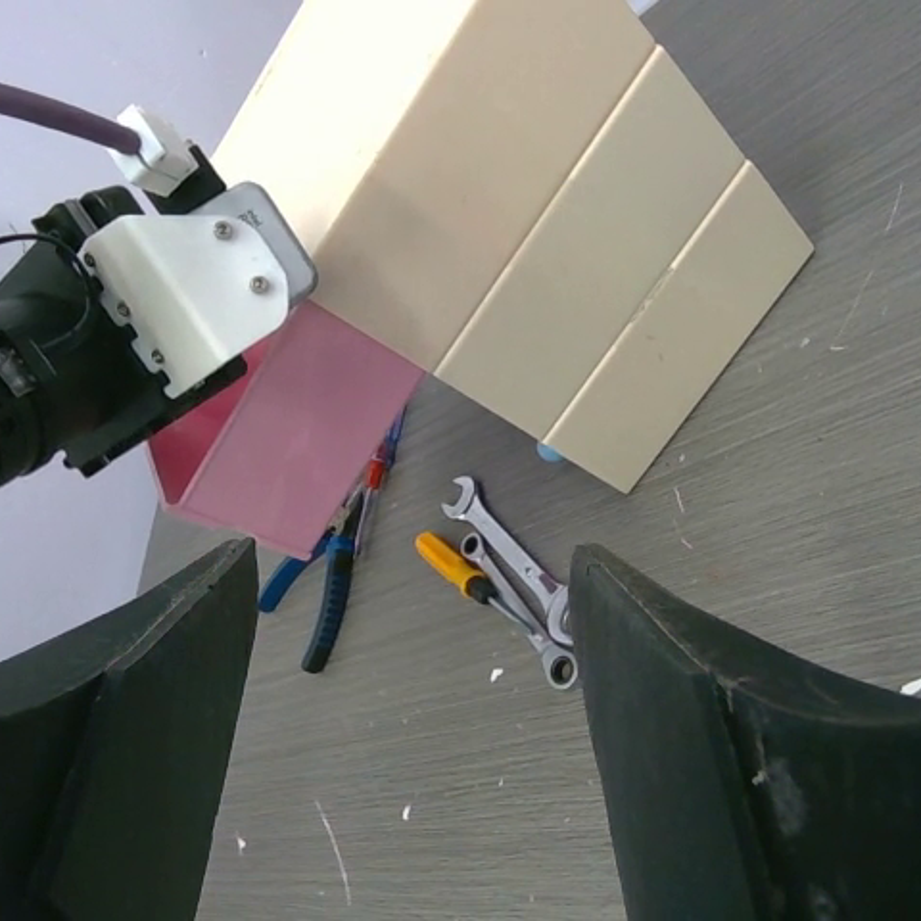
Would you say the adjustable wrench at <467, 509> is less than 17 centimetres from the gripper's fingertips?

no

